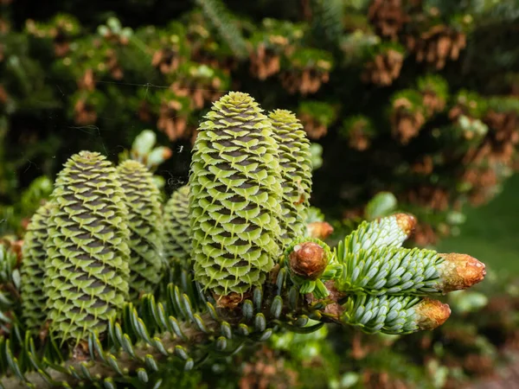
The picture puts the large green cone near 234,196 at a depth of 22.2 centimeters.
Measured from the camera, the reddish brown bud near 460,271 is 20.9 centimeters away.
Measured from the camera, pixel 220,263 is 22.2 centimeters away.
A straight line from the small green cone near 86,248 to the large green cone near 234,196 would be 5.1 centimeters long.
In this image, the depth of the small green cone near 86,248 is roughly 23.5 centimeters.
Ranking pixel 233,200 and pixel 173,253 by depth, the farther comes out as pixel 173,253.
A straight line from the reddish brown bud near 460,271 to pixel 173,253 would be 10.4 centimeters long.
